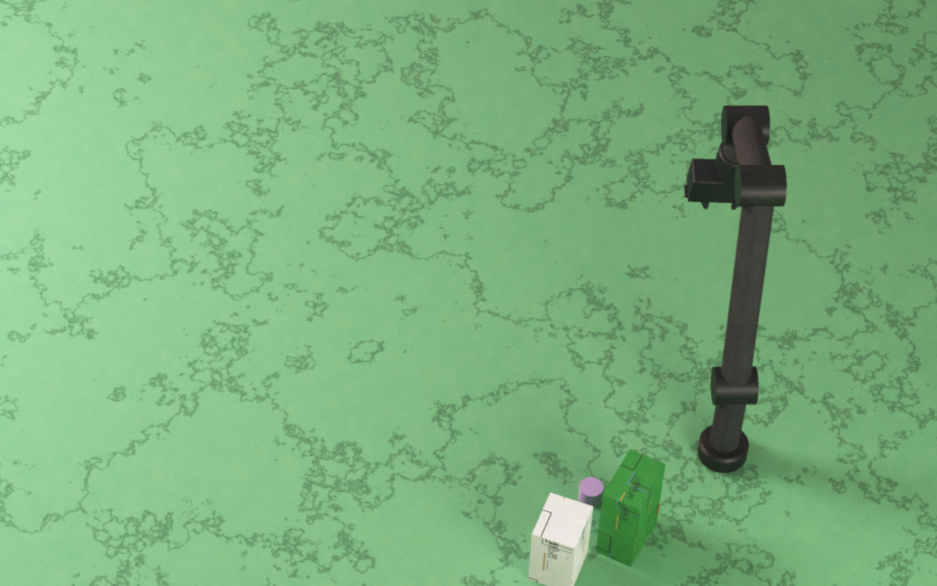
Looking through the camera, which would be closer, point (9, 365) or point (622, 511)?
point (622, 511)

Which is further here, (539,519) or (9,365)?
(9,365)

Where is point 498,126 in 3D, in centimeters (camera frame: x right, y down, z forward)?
(5.4, -29.5, 417.2)

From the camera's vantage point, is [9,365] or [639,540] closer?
[639,540]

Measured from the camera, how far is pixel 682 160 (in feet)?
13.546

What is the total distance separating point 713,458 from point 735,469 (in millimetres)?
45

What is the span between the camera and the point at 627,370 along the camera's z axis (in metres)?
3.817

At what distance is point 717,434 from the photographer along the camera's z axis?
3645 mm

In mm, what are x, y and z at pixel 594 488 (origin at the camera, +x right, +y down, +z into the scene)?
(195, 301, 3627)

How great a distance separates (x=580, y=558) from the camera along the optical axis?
352.3 cm

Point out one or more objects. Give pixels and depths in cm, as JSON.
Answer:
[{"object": "cylinder", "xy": [591, 491], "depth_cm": 362.2}]

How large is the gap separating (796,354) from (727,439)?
27.5 centimetres

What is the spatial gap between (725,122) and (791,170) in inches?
25.65

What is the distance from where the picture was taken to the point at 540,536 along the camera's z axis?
3.454 metres

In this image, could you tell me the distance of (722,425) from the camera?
3621 mm

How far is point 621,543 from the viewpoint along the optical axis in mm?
3535

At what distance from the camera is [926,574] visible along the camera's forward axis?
3573 millimetres

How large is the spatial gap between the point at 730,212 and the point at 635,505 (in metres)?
0.774
